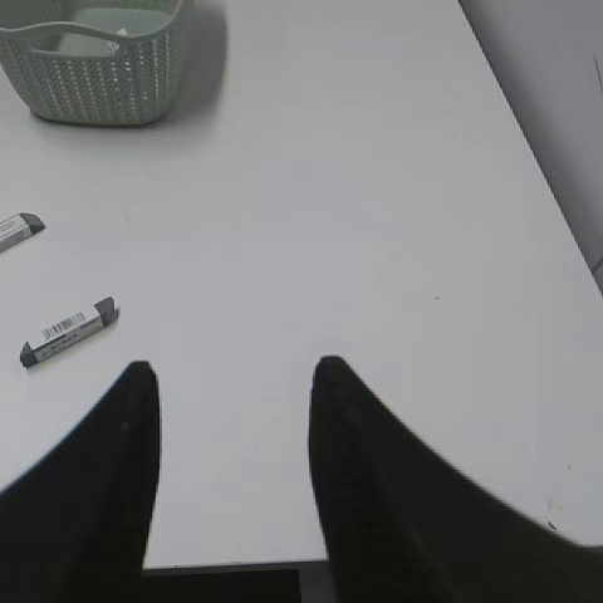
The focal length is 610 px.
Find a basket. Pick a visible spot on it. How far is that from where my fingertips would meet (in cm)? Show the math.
Where the fingertips would meet: at (237, 407), depth ≈ 12.1 cm
Basket: at (84, 57), depth ≈ 44.1 cm
Ahead = object depth − fingertip depth = 44.1 − 12.1 = 32.0 cm
Right of the fingertips ≈ -11.2 cm
Down from the fingertips ≈ -18.3 cm
Straight-line distance = √(ahead² + right² + down²) = √(32.0² + (-11.2)² + (-18.3)²) = 38.5 cm
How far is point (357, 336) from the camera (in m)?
0.393
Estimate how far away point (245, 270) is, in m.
0.423
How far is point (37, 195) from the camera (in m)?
0.460
